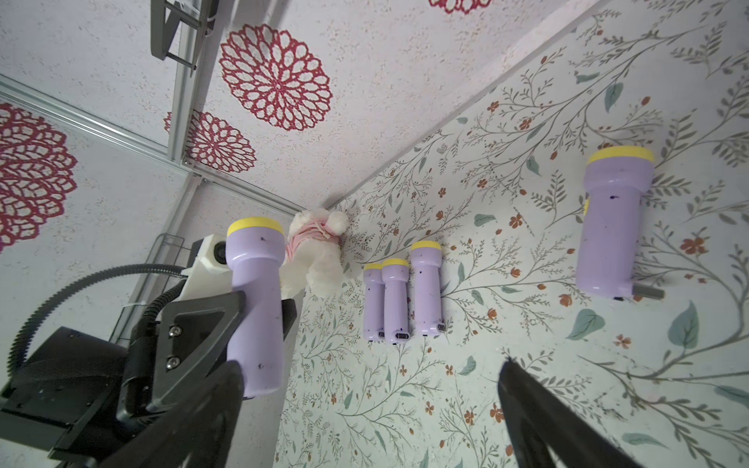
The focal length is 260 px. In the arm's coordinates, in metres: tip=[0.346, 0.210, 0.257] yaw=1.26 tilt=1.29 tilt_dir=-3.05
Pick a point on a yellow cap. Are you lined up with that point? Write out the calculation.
Yellow cap: pixel (258, 221)
Where the gripper would land if it went straight down: (615, 409)
Gap right in the image ~ -0.108 m
Gap up in the image ~ 0.114 m
Image right, in the arm's axes = (cos(yaw), sin(yaw)) = (cos(1.26), sin(1.26)) = (0.306, 0.952)
Image up, in the arm's axes = (-sin(yaw), cos(yaw)) = (-0.952, 0.306)
Move = gap right * image right + gap up * image up = -0.108 * (0.306, 0.952) + 0.114 * (-0.952, 0.306) = (-0.142, -0.068) m
Target = tip + move = (0.346, 0.210) + (-0.142, -0.068) = (0.204, 0.142) m
Distance to move = sqrt((-0.142)**2 + (-0.068)**2) = 0.157 m
Lined up (within 0.02 m)? 0.157 >= 0.02, so no
